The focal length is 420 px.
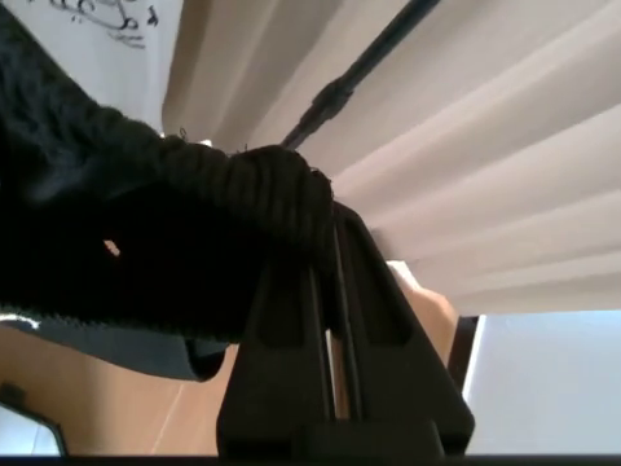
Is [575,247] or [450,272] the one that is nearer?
[575,247]

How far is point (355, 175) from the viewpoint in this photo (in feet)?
3.334

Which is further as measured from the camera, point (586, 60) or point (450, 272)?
point (450, 272)

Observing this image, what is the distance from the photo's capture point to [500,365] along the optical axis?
136.1 cm

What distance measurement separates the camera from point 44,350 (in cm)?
98.7

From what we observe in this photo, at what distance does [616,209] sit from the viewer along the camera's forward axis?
81.2 cm

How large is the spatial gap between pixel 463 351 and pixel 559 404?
0.391 metres

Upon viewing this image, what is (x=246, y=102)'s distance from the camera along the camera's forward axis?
0.962 meters

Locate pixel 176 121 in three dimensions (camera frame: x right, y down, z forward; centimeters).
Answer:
(-34.1, -28.7, 105.8)

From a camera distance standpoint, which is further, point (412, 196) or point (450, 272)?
point (450, 272)

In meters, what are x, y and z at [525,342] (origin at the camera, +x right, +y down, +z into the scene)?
(0.659, 0.335, 1.319)

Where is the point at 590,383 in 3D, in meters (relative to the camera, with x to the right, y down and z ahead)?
(0.711, 0.384, 1.100)

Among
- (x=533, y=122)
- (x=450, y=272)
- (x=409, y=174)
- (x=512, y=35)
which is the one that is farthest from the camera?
(x=450, y=272)

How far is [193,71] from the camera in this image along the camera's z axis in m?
0.851

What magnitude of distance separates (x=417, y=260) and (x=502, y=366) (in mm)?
421

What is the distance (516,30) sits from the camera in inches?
22.05

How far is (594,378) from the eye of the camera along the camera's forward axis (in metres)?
1.099

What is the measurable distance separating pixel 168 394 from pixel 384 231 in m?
0.748

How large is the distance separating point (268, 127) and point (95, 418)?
819mm

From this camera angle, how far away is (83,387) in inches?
39.40

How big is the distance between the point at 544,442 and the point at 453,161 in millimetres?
816

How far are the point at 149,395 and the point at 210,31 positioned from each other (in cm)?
87.7

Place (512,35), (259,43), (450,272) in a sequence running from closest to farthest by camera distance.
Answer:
(512,35)
(259,43)
(450,272)
